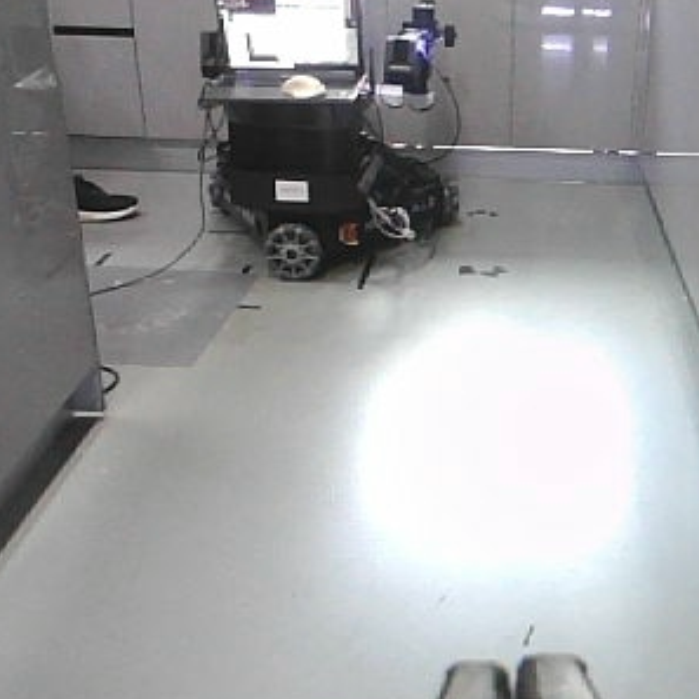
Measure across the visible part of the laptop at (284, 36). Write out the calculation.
Real size ≈ 34.3 cm
Opposite edges: (222, 36), (358, 36)
Size in the image = 358 - 222 = 136 px
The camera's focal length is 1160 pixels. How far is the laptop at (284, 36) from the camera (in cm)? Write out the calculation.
Depth = focal length × real size / size in the image = 1160 × 34.3 / 136 = 292.6 cm
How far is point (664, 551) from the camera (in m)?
1.861
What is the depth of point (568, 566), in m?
1.811
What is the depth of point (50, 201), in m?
1.964
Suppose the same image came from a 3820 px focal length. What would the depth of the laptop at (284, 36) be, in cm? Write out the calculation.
Depth = focal length × real size / size in the image = 3820 × 34.3 / 136 = 963.4 cm
